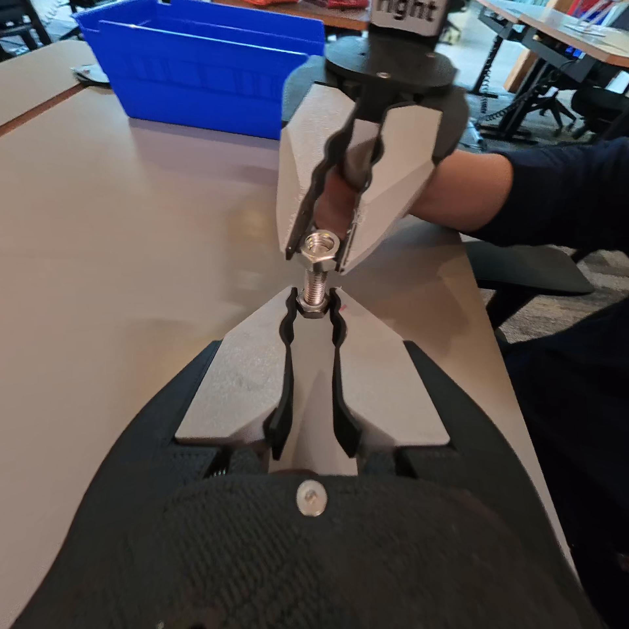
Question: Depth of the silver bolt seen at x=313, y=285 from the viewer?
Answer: 115 mm.

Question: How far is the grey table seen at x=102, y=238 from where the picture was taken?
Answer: 253 mm.

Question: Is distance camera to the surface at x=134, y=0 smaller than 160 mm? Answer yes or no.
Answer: No.

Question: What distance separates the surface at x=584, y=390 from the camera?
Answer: 236 mm.

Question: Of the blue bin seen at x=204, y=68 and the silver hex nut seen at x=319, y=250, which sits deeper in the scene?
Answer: The blue bin.

